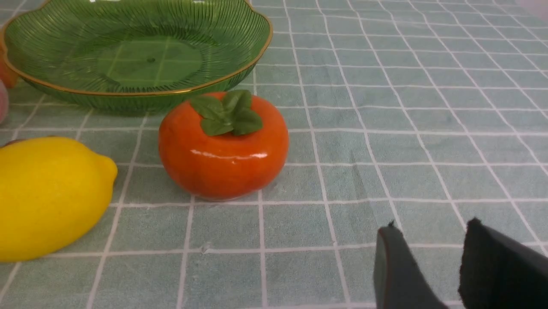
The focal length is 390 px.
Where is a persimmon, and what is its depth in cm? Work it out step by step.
Position in the image: (223, 137)
Opposite edges: (161, 161), (287, 129)
Apparent size = sqrt((287 - 161)^2 + (161 - 129)^2) = 130 px
Physical size ≈ 8.6 cm
Depth = focal length * physical size / apparent size = 390 * 8.6 / 130 = 25.8 cm
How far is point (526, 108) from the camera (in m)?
0.393
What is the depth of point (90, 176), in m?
0.224
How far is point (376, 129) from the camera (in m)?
0.350
